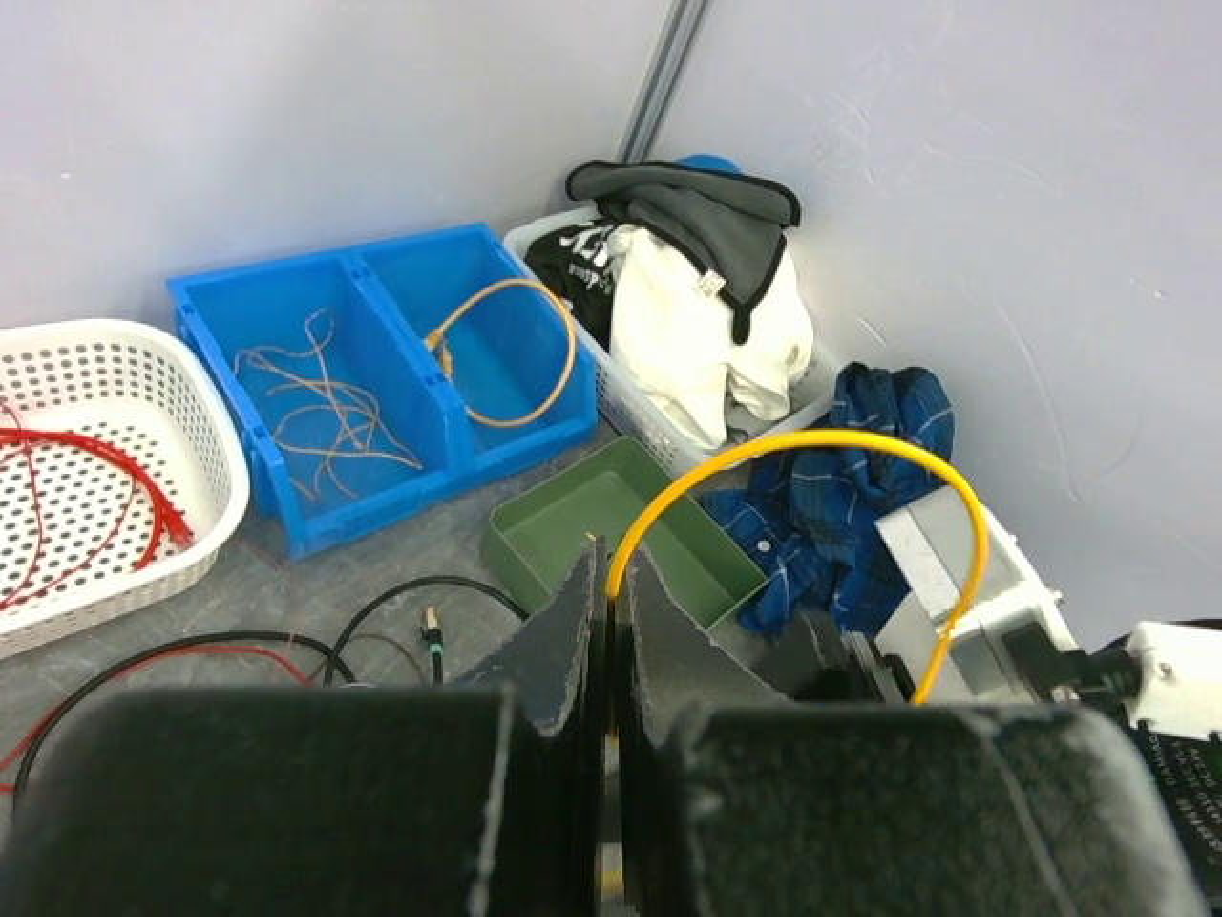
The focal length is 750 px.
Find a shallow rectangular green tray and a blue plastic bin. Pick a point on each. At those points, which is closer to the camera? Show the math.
Shallow rectangular green tray: pixel (541, 530), depth ≈ 71.1 cm
Blue plastic bin: pixel (499, 352), depth ≈ 81.1 cm
Compare the depths: 71.1 < 81.1
Answer: shallow rectangular green tray
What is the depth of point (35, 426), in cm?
60.2
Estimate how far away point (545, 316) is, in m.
0.733
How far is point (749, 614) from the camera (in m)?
0.712
